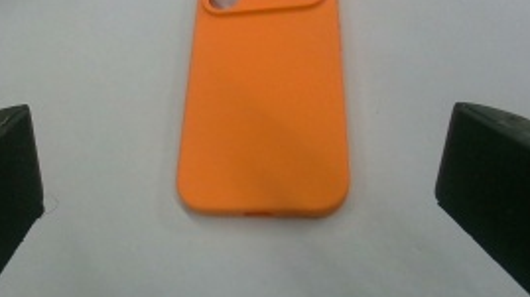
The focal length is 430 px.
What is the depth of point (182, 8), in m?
0.26
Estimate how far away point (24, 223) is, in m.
0.09
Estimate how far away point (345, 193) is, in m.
0.18
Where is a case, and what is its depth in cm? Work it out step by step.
Position in the image: (265, 91)
Endpoints: (188, 82), (343, 82)
Span in the image = 343 - 188 = 155 px
Real span ≈ 7.5 cm
Distance from the camera = focal length * real span / span in the image = 430 * 7.5 / 155 = 20.8 cm
